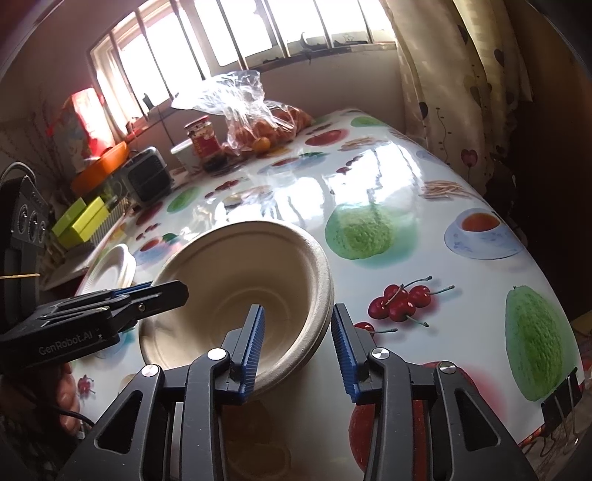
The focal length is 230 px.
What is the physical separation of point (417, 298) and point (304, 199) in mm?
190

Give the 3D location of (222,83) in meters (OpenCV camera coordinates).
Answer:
(-0.182, -0.423, 0.437)

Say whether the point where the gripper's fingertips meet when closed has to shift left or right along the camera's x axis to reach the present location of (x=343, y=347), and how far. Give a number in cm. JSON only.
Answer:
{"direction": "right", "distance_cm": 1.9}

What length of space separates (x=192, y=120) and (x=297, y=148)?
488 millimetres

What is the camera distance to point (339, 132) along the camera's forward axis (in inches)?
17.12

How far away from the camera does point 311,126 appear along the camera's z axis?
54.7cm

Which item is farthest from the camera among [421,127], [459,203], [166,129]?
[166,129]

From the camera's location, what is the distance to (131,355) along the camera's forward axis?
7.25 inches

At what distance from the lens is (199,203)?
0.39m

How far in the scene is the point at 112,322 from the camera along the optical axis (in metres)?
0.08

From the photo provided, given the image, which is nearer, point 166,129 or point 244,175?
point 244,175

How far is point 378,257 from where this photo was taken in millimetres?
188

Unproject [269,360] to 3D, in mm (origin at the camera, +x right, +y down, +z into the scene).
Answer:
(-18, 74, 142)

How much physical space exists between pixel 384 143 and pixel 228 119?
366 millimetres

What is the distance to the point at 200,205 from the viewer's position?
37.9 cm

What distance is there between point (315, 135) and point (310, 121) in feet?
0.37

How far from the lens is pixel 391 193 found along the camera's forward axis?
240mm

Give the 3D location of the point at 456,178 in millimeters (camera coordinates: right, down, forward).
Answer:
(203, -93, 223)

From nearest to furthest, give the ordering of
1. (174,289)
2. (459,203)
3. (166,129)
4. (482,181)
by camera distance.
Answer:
(174,289)
(459,203)
(482,181)
(166,129)

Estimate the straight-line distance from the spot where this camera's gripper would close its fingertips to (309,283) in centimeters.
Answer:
2.0

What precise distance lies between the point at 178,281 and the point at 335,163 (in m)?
0.29

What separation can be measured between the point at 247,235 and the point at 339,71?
673 millimetres

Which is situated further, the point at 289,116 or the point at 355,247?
the point at 289,116

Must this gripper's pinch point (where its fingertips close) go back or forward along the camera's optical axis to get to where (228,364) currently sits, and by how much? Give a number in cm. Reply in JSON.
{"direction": "back", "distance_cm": 5.5}

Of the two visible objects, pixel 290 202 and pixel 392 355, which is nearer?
pixel 392 355

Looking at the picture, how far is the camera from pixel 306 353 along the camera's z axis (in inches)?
3.72

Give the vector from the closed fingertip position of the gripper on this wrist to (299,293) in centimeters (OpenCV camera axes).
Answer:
(0.2, -0.8, 2.3)
